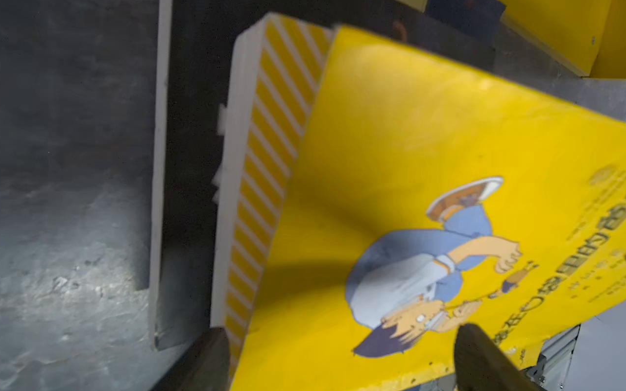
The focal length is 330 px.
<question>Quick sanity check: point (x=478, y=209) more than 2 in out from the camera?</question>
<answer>Yes.</answer>
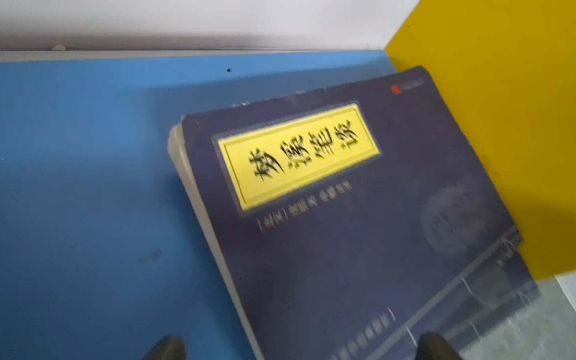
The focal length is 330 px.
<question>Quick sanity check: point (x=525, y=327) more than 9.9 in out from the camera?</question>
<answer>Yes.</answer>
